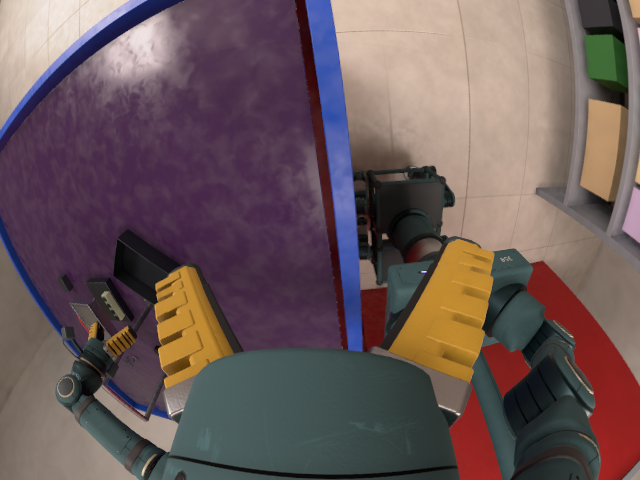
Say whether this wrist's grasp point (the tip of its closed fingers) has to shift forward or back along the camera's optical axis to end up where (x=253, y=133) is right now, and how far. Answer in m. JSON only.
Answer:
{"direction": "forward", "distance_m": 0.313}

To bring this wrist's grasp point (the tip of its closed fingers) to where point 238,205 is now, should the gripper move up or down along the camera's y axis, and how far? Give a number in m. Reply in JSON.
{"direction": "up", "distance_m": 0.089}

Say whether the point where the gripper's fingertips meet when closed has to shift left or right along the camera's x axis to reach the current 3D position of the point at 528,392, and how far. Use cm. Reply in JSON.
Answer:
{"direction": "right", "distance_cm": 21.3}

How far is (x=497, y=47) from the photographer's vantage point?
36.37 inches

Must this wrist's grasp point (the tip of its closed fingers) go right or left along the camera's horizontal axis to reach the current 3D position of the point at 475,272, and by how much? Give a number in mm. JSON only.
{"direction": "right", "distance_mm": 55}

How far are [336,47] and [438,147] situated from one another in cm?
118.5

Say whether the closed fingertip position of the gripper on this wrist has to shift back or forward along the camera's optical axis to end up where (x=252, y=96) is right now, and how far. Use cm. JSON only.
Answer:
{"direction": "forward", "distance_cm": 27.8}

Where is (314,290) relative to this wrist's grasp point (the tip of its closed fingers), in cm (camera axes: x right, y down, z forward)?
(-1.3, 10.6, 49.4)

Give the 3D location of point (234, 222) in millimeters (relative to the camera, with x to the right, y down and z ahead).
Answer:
(-184, -38, 523)

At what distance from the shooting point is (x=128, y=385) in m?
1.099

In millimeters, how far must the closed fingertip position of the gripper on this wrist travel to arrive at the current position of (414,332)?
61

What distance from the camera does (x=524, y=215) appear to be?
146.1cm

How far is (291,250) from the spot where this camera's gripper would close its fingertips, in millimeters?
442

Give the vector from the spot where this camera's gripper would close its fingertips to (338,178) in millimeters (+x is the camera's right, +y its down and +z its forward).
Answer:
(32, -125, 315)

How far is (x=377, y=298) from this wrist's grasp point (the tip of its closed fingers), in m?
1.674

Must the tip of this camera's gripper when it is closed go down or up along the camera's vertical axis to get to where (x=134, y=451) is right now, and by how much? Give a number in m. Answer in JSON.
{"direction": "down", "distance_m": 0.298}

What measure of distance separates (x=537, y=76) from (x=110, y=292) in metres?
2.464

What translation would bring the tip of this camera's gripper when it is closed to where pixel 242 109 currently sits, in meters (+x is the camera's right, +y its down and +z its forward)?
(-0.142, -0.257, 0.290)

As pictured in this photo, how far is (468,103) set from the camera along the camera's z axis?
1.133 metres

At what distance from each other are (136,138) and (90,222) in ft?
1.105
